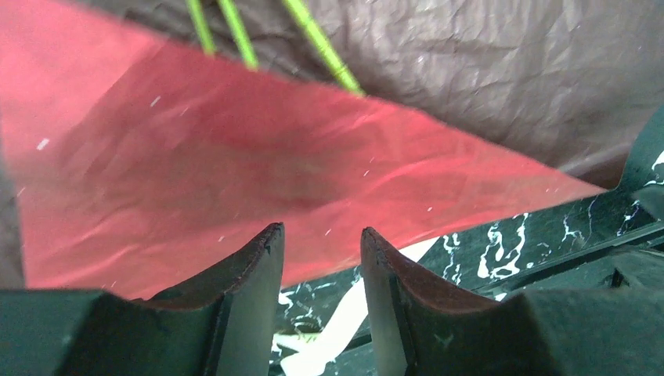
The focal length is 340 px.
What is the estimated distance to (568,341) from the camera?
30 mm

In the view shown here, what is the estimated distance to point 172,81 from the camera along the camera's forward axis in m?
0.142

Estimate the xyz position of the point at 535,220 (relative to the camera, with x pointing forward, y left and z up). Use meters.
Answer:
(0.262, -0.164, -0.023)

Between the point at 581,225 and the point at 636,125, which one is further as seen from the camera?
the point at 581,225

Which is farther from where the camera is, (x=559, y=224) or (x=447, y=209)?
(x=559, y=224)

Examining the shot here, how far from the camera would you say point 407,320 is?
0.211 feet

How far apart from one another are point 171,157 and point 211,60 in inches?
1.91

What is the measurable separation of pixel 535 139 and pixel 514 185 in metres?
0.034

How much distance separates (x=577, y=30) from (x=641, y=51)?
0.052m

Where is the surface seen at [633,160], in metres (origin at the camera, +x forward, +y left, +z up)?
(0.247, -0.228, 0.023)

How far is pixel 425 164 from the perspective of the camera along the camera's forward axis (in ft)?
0.594

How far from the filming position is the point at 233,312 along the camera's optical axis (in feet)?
0.228

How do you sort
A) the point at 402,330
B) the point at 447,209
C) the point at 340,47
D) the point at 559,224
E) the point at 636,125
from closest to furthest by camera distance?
the point at 402,330 < the point at 340,47 < the point at 447,209 < the point at 636,125 < the point at 559,224

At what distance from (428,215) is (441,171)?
34 millimetres

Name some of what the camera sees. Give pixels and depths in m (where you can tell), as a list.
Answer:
- flowers (322, 43): 0.155 m
- ribbon (336, 317): 0.262 m
- paper (235, 173)

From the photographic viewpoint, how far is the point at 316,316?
27.1cm

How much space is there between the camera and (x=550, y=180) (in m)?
0.229

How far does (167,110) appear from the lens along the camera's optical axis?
0.148 metres
